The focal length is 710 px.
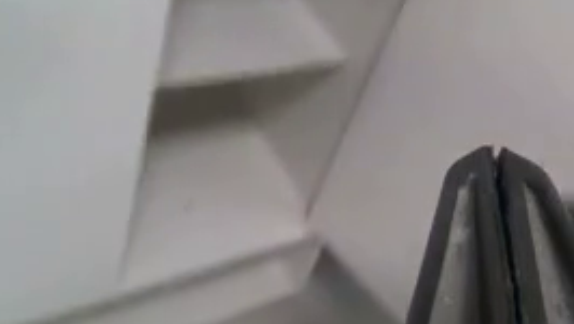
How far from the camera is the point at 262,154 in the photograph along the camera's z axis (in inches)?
27.31

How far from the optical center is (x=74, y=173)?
0.445 m

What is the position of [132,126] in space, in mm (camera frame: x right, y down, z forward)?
(-88, -20, 446)

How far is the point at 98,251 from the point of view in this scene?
50.0cm

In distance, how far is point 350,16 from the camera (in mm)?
573

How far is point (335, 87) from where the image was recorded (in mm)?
612

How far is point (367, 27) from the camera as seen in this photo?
1.850ft

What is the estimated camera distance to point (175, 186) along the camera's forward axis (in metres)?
0.635

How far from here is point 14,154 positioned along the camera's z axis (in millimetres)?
412

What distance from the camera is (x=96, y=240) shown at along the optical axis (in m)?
0.491
